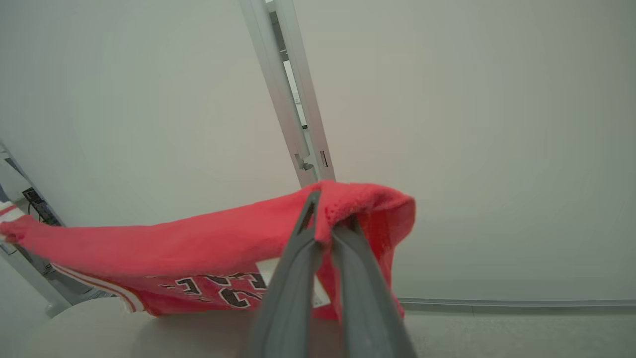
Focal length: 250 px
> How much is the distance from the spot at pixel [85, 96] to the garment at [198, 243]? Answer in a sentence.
They're about 0.626 meters apart.
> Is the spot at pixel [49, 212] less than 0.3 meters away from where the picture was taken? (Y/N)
N
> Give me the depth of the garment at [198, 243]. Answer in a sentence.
I'd estimate 0.152 meters.
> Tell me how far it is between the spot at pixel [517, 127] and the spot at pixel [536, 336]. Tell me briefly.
About 0.293 meters, straight-line.
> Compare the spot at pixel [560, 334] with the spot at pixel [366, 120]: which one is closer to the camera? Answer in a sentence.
The spot at pixel [560, 334] is closer to the camera.
